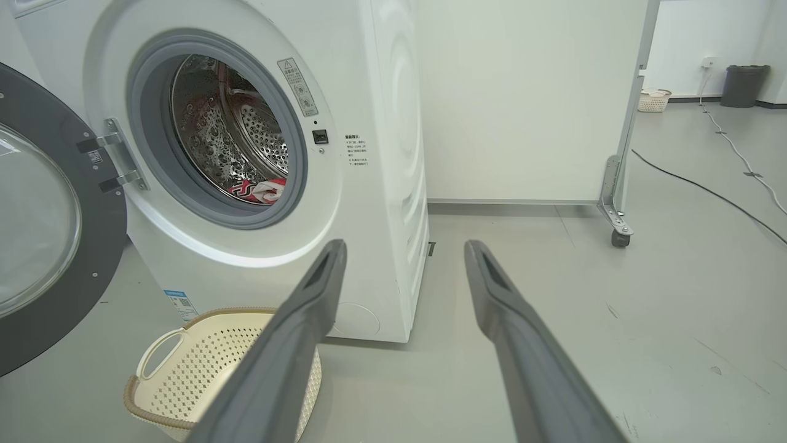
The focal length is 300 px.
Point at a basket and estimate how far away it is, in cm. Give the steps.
Pixel: (168, 395)
Edges: (147, 421), (227, 309)
Apparent size = √((227 - 147)² + (421 - 309)²) = 138 px
Physical size ≈ 23.2 cm
Distance = focal length · physical size / apparent size = 300 · 23.2 / 138 = 50.4 cm
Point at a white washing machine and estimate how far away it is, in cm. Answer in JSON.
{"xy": [304, 87], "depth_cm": 42.6}
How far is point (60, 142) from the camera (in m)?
0.458
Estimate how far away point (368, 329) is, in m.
0.647
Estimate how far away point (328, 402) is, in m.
0.586
